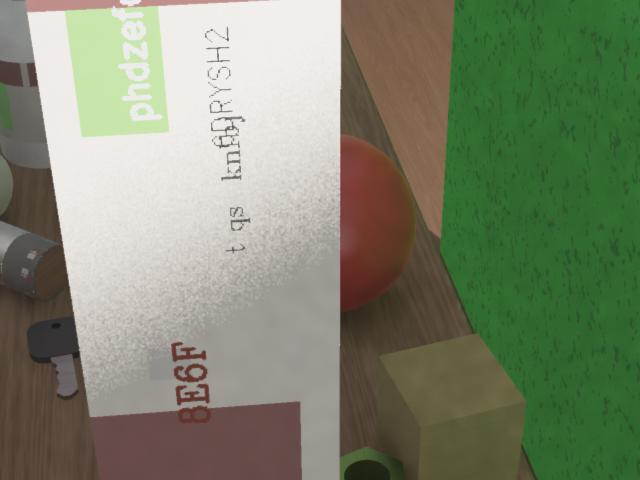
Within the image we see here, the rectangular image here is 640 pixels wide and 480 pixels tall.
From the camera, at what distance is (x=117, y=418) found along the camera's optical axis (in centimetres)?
24.9

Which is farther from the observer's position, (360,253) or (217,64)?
(360,253)

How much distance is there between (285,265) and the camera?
23.2 cm

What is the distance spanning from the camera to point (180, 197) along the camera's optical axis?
22.1cm

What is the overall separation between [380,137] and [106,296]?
17.02 inches

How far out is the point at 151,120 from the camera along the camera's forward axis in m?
0.211

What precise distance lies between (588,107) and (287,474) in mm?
866

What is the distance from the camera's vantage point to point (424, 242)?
571 millimetres

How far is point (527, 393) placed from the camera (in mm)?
1351

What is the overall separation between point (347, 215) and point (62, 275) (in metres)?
0.138

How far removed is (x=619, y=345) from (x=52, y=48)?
3.013 ft

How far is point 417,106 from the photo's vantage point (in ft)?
6.743

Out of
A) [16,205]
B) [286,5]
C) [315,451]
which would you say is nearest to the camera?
[286,5]

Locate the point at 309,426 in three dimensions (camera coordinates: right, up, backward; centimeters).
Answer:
(-0.2, -3.9, -25.6)

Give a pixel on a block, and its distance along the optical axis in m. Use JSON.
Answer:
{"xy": [450, 412], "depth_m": 0.418}

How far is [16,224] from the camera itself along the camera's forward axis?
58.6 centimetres

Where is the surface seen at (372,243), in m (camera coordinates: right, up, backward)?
(0.021, -0.001, -0.487)

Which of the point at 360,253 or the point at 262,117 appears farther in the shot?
the point at 360,253
